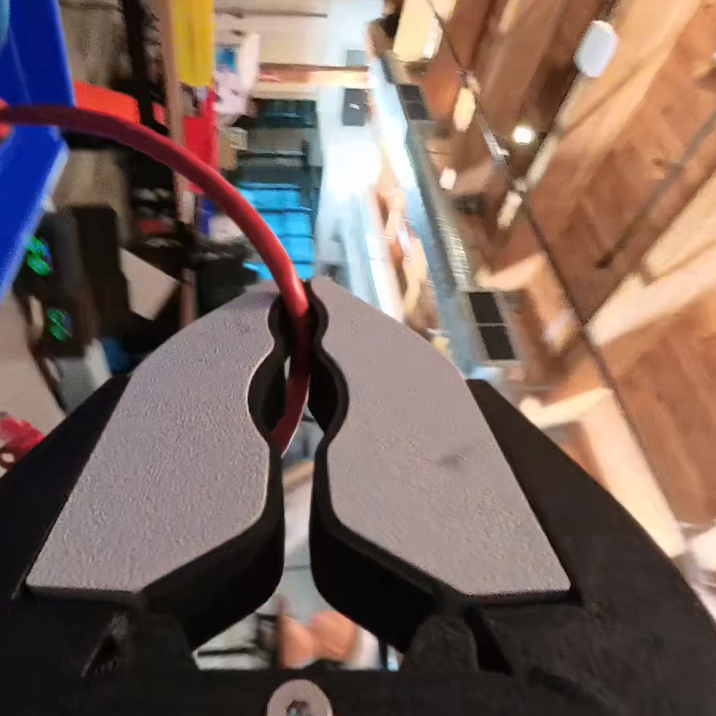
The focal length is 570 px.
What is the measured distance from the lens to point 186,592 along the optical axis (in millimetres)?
66

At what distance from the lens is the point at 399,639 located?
74mm

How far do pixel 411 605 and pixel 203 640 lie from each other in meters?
0.03

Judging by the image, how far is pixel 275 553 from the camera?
3.03 inches

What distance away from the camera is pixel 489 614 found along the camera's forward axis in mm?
66

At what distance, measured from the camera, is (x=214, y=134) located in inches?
76.35

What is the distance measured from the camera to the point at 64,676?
0.06m

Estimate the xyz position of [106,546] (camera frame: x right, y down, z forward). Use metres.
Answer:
(-0.031, 0.023, 0.067)

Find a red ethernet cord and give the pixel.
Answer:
(206,173)

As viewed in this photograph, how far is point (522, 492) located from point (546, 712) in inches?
1.14

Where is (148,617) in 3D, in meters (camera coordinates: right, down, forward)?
(-0.023, 0.028, 0.061)

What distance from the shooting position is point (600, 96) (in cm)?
352.5

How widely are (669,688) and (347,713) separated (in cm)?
3.2

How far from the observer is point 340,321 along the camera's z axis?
11.1cm
